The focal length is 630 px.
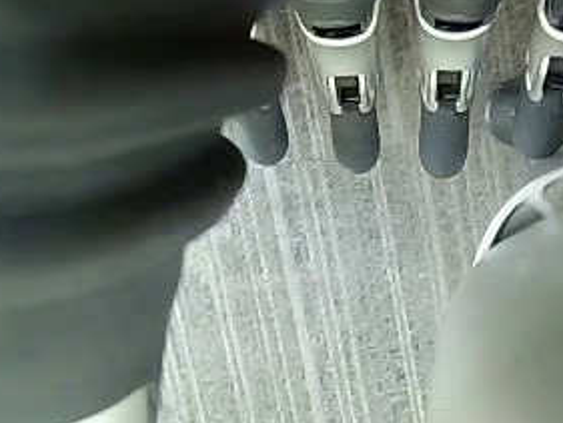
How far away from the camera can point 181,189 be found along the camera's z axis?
62 mm

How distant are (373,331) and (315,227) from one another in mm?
118

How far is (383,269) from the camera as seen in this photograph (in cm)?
59.0

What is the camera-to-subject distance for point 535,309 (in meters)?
0.110

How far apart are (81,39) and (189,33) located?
0.011 m

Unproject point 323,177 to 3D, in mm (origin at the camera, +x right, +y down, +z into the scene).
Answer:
(40, -31, 585)

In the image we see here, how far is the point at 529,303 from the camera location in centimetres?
11.3

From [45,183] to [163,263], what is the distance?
0.015 m

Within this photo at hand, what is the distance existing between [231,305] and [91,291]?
1.965 ft

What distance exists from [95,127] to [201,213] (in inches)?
0.70

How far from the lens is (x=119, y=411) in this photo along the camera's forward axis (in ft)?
0.212

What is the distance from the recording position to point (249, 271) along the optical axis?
0.632 m

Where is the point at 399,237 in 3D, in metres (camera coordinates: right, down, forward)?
(0.110, 0.025, 0.577)

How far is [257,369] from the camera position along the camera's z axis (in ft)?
2.161

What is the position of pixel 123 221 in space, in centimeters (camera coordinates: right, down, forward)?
(-1.4, 0.1, 5.8)

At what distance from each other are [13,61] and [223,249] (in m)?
0.592

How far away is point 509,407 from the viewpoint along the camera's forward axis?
0.096 metres

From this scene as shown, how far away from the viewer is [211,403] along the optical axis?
0.687 meters
